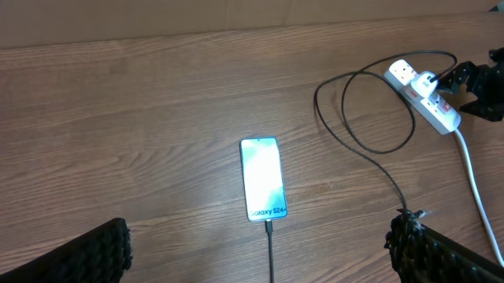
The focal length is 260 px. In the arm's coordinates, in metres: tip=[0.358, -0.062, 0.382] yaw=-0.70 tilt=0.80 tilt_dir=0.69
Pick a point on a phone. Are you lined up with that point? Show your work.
Phone: pixel (261, 167)
Where the gripper would land if it went straight down: (211, 227)
Gap right in the image ≈ 0.091 m
Gap up in the image ≈ 0.113 m
Image right, in the arm's axes = (cos(yaw), sin(yaw)) = (cos(-0.70), sin(-0.70)) = (0.765, -0.644)
Image up, in the arm's axes = (-sin(yaw), cos(yaw)) = (0.644, 0.765)
Move = gap right × image right + gap up × image up = 0.091 × (0.765, -0.644) + 0.113 × (0.644, 0.765) = (0.142, 0.028) m
Target = tip + move = (0.358, -0.062) + (0.142, 0.028) = (0.500, -0.034) m
Distance to move = √(0.142² + 0.028²) = 0.145 m
Lined up (within 0.02 m)? 0.145 ≥ 0.02, so no
